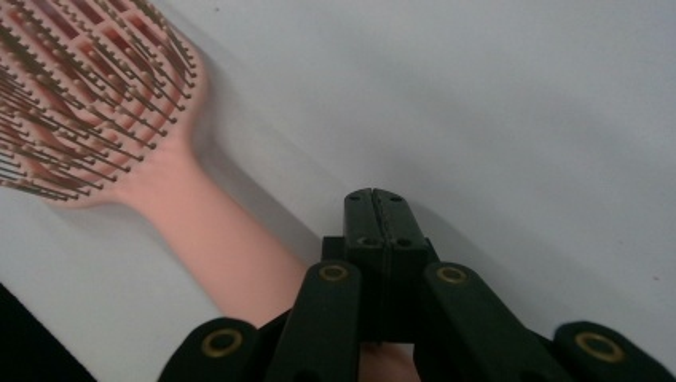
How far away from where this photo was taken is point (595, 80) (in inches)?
4.70

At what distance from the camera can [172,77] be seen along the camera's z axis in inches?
4.82

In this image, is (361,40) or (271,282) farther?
(361,40)

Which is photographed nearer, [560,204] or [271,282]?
[271,282]

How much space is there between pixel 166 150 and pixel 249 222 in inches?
1.48

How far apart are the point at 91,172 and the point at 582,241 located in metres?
0.161

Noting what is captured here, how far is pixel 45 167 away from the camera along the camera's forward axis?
11.5cm

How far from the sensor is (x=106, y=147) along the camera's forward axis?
0.377ft

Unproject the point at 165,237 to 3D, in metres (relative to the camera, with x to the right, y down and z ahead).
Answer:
(-0.055, 0.015, 0.111)

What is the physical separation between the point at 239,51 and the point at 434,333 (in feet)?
0.377

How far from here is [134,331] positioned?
110 mm

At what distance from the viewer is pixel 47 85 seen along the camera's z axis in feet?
0.385

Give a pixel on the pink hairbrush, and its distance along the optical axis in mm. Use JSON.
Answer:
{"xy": [88, 102], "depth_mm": 118}

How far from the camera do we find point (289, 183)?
11.7 centimetres

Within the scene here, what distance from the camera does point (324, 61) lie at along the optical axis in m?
0.126

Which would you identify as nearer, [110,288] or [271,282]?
[271,282]

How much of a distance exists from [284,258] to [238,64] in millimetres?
78

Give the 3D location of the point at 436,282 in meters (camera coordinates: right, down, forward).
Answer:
(0.019, 0.018, 0.067)
